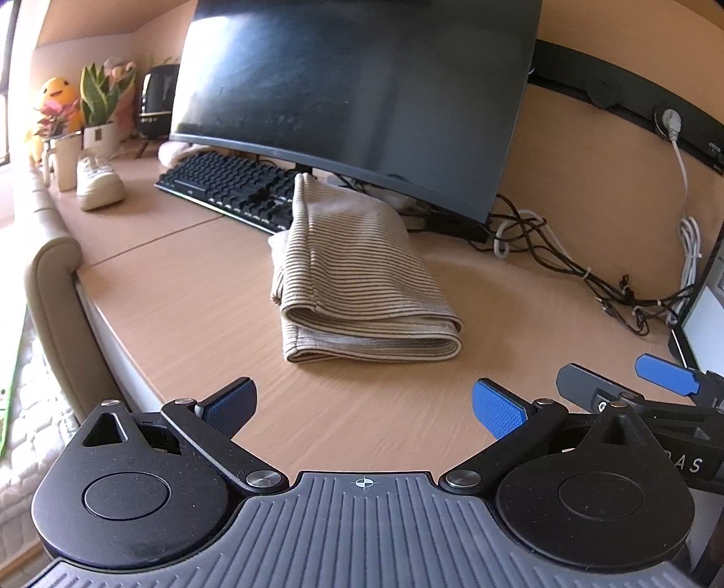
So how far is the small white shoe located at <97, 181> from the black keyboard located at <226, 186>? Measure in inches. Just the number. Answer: 10.0
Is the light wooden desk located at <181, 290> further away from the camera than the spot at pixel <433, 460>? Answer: Yes.
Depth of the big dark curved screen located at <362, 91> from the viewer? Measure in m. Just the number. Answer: 0.383
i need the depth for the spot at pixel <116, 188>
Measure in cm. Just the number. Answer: 47.2
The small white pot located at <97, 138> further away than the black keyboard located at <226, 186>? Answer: Yes.
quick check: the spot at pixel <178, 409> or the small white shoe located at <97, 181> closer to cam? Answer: spot at pixel <178, 409>
